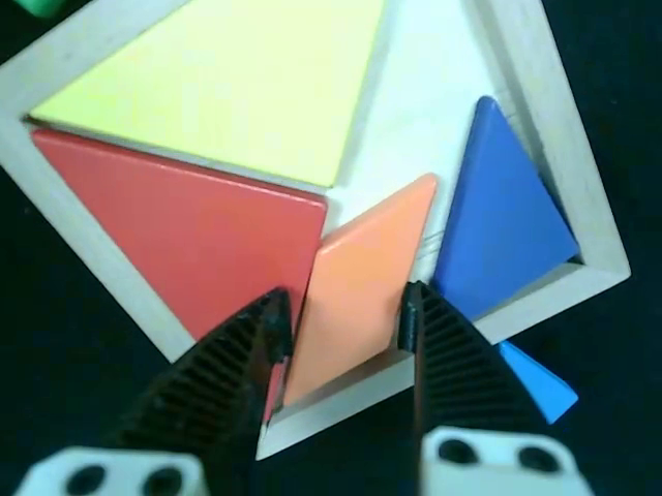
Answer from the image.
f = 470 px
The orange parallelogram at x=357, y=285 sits 12.8 centimeters from the camera.
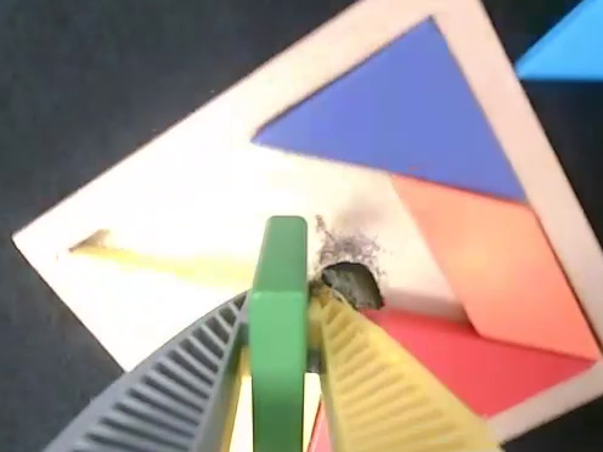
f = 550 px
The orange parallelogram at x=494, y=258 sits 13.2 centimeters from the camera.
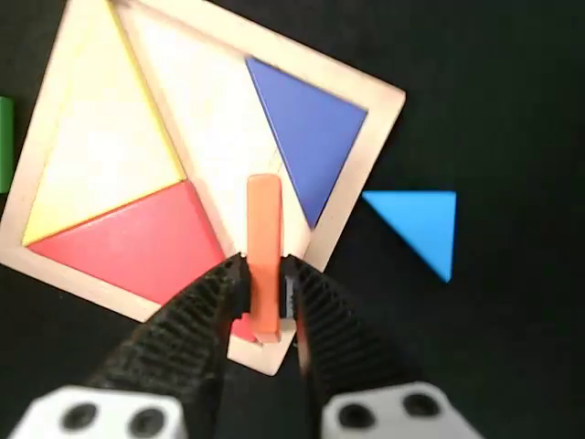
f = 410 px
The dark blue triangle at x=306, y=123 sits 15.3 centimeters from the camera.
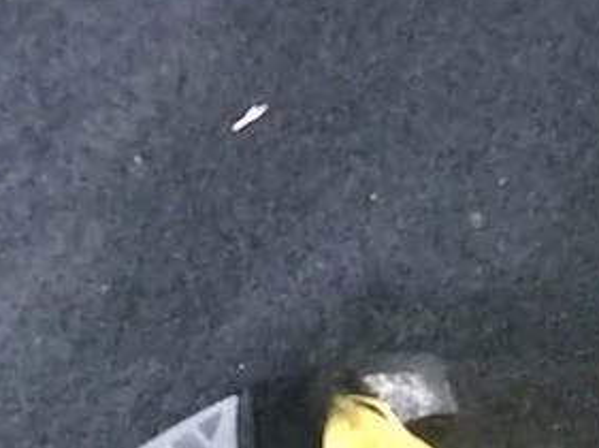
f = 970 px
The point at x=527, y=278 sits 12.2 centimeters from the camera.
